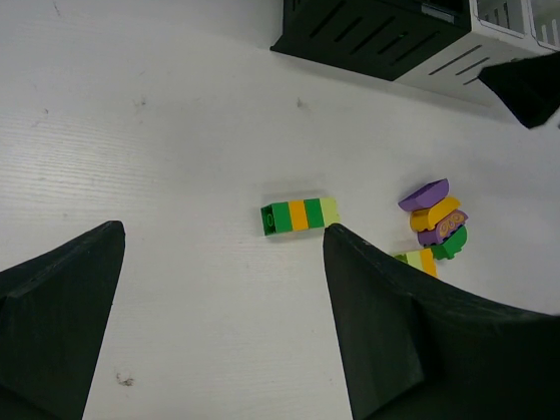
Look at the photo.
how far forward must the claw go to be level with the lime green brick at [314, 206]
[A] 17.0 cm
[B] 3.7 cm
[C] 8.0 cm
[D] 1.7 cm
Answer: A
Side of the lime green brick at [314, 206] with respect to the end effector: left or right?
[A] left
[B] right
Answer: B
